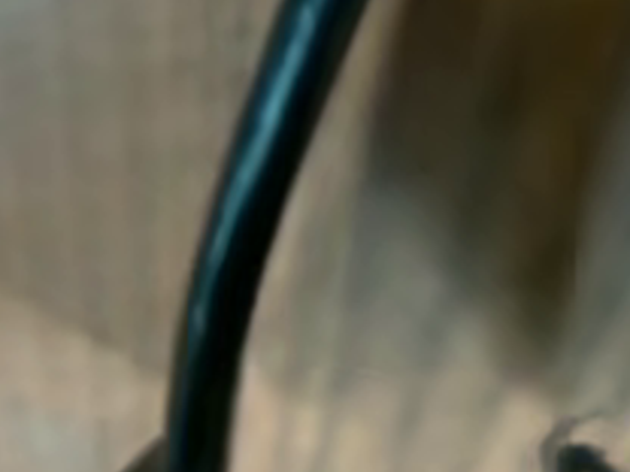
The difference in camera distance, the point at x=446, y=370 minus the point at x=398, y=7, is 3.5 centimeters.
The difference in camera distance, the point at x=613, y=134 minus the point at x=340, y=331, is -2.3 centimeters.
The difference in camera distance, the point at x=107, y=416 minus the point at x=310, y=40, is 5.3 centimeters.
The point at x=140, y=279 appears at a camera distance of 9.7 centimeters.
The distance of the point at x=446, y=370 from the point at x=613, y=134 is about 3.6 centimeters.
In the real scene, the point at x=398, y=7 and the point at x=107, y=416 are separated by 6.6 centimeters, point to point.
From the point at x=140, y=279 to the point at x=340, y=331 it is 2.0 centimeters.
